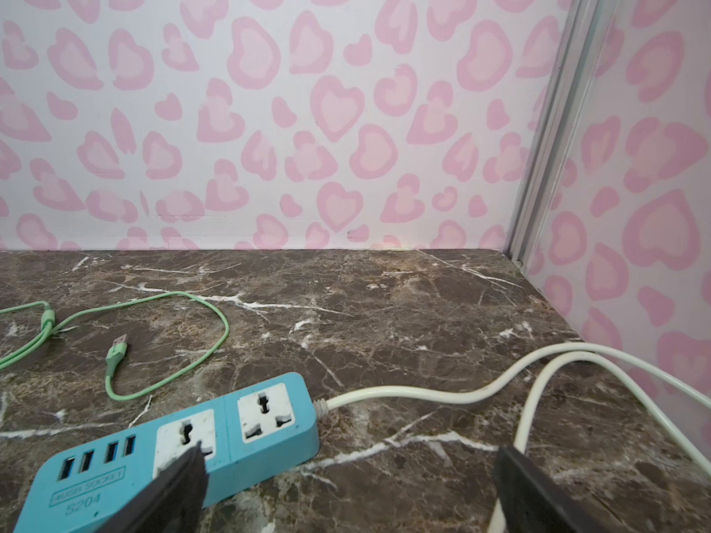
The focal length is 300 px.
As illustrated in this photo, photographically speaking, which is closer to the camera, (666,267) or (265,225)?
(666,267)

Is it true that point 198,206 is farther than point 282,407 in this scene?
Yes

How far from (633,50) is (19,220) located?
0.865 m

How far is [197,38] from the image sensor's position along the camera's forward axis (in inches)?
14.71

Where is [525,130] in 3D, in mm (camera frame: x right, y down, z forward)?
(245, -184, 439)

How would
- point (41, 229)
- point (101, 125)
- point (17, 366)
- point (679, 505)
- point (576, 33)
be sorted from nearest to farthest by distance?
point (679, 505) < point (17, 366) < point (576, 33) < point (101, 125) < point (41, 229)

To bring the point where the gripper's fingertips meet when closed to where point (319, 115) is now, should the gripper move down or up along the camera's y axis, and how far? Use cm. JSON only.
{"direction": "up", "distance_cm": 24.9}

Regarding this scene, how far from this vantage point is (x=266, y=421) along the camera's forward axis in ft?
0.649

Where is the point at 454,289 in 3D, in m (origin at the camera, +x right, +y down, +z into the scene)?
(0.127, 0.028, 0.386)

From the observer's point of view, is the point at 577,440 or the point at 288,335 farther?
the point at 288,335

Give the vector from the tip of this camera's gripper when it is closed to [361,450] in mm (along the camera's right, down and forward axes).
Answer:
(5, 73, 120)

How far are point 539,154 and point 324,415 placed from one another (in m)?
0.435

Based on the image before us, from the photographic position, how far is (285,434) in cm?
19.2

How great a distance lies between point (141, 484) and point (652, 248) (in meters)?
0.439

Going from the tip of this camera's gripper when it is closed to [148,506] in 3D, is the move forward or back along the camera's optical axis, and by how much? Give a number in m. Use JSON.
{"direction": "back", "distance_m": 0.028}

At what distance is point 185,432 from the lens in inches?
7.69

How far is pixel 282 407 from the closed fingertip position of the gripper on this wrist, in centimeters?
12.9

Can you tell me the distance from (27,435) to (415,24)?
53.8 cm

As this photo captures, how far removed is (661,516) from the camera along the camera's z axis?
18.8 centimetres

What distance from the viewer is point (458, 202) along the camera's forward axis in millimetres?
483

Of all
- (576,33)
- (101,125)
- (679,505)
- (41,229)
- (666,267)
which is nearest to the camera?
(679,505)

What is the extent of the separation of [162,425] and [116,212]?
16.31 inches

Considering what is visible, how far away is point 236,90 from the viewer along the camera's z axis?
402mm

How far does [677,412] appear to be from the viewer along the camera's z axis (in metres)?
0.276

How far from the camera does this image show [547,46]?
1.291 feet

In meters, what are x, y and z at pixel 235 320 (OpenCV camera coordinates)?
(-0.133, 0.055, 0.327)

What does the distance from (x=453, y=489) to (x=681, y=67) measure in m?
0.405
